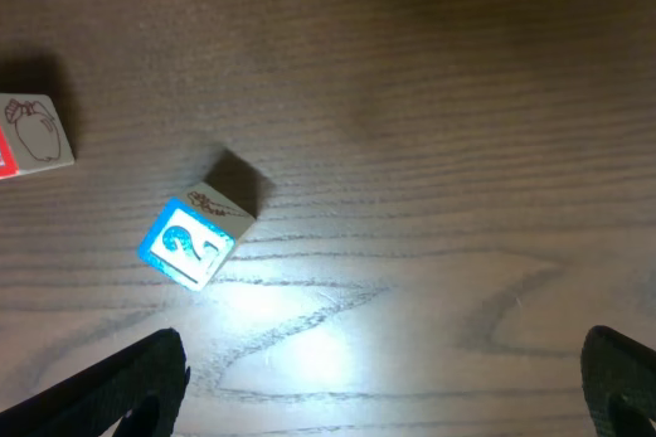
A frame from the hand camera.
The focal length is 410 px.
Question: How far should the hand move laterally to line up with the block at <195, 236>?
1. right 0.070 m
2. left 0.070 m
Answer: 2

Question: how far till the fingertips are even with the block at <195, 236>
1. 0.065 m
2. 0.032 m
Answer: 1

